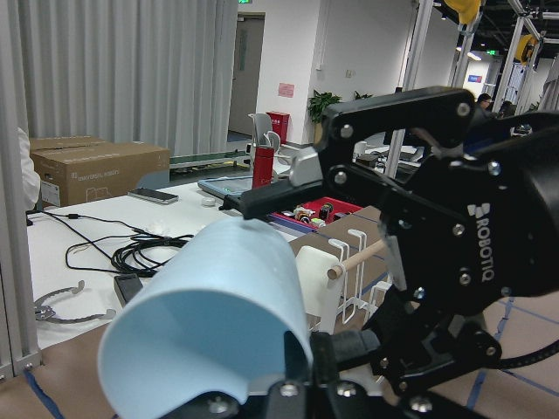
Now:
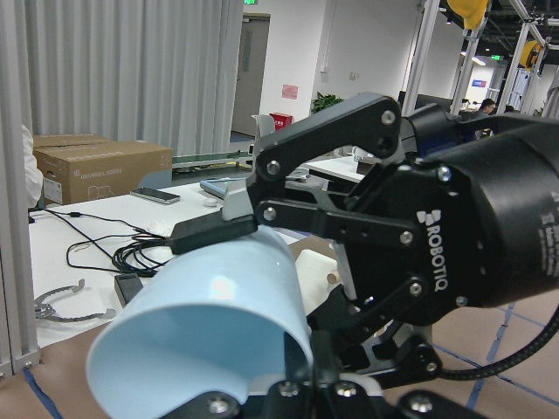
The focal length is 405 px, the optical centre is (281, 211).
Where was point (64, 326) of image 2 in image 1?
[64, 328]
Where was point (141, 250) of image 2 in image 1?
[141, 251]
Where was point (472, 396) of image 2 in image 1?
[473, 390]
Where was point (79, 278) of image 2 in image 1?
[78, 279]
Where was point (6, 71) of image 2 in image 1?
[1, 71]
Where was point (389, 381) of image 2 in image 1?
moved
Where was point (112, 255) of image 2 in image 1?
[111, 256]
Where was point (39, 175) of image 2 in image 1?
[36, 177]
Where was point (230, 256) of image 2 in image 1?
[229, 249]
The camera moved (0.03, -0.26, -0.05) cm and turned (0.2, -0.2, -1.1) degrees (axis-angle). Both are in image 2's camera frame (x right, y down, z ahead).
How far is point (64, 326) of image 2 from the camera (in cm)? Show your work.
Same point in image 1: (64, 328)
Lens distortion: small
With the camera's turn undone = (64, 328) rotated by (-0.2, 0.2, 1.1) degrees = (63, 325)
Parallax in x = 63 − 64 = -1 px, too small to triangulate
Estimated depth ≈ 69.8 cm
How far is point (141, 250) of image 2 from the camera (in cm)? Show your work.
Same point in image 1: (141, 251)
Lens distortion: small
With the camera's turn undone = (141, 251) rotated by (-0.2, 0.2, 1.1) degrees = (142, 250)
Parallax in x = 142 − 141 = 1 px, too small to triangulate
Estimated depth ≈ 100.4 cm
